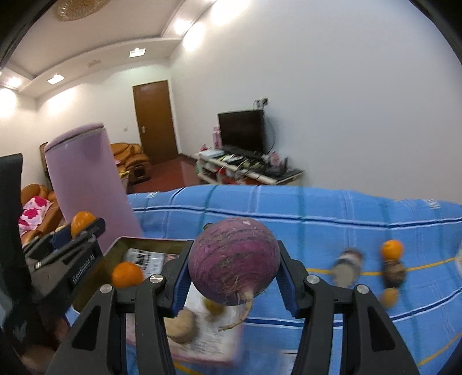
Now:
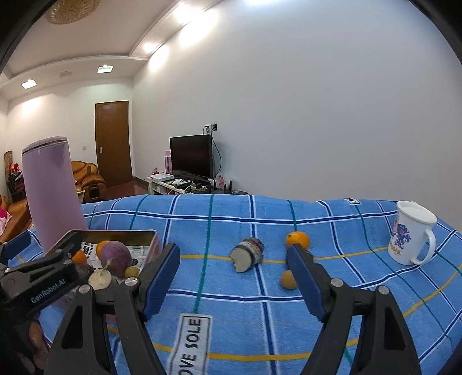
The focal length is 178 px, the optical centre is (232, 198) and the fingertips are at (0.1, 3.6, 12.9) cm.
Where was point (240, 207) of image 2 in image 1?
[332, 205]
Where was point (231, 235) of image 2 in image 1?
[326, 241]
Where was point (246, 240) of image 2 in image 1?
[348, 252]
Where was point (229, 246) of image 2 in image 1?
[324, 255]
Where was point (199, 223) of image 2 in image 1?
[289, 225]
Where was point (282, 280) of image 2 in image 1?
[384, 297]
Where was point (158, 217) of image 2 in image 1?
[235, 217]
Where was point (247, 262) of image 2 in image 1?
[349, 277]
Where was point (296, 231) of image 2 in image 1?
[391, 239]
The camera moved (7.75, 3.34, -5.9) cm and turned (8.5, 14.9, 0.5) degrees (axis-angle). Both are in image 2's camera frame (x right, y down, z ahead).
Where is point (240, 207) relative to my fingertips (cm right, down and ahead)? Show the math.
Same point in image 1: (332, 205)
Lens distortion: too large to triangulate
Depth ≈ 33.6 cm
Right of the camera = (x − centre x) × depth ÷ focal length = (240 − 232) × 33.6 ÷ 178 = 1.5 cm
Down from the camera = (y − centre y) × depth ÷ focal length = (207 − 198) × 33.6 ÷ 178 = 1.7 cm
From the fingertips = (right, down, depth) − fingertips = (1.5, 1.7, 33.6) − (0.1, 3.6, 12.9) = (1.4, -1.9, 20.7) cm
Between the fingers? no
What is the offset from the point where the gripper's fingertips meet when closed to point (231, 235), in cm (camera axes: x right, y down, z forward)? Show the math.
Same point in image 1: (326, 241)
Lens distortion: too large to triangulate
Depth ≈ 30.3 cm
Right of the camera = (x − centre x) × depth ÷ focal length = (231 − 232) × 30.3 ÷ 178 = -0.2 cm
Down from the camera = (y − centre y) × depth ÷ focal length = (235 − 198) × 30.3 ÷ 178 = 6.3 cm
From the fingertips = (right, down, depth) − fingertips = (-0.2, 6.3, 30.3) − (0.1, 3.6, 12.9) = (-0.3, 2.7, 17.4) cm
Between the fingers? no
